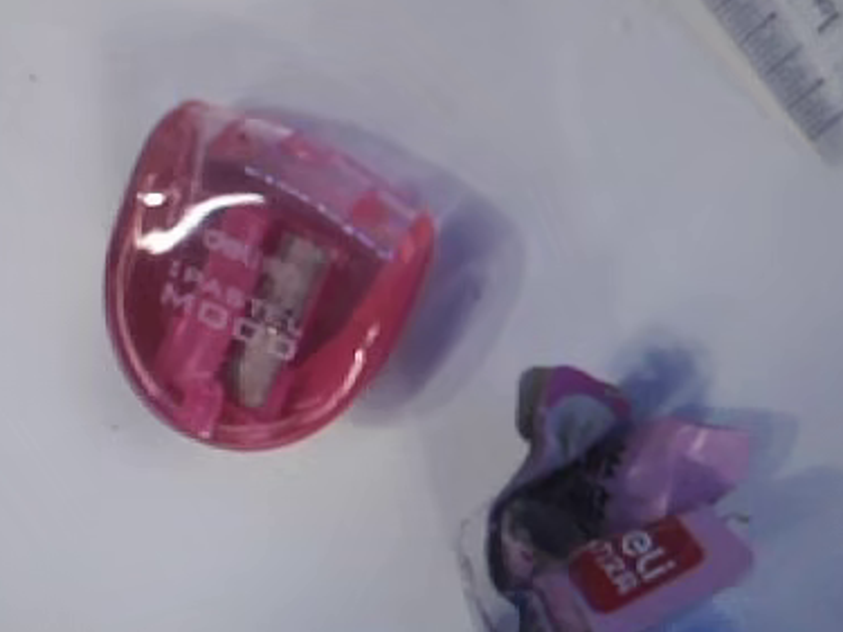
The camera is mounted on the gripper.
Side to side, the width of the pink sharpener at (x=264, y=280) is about 3.8 centimeters.
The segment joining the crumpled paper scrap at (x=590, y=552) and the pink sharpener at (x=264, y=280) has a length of 5.3 centimeters.
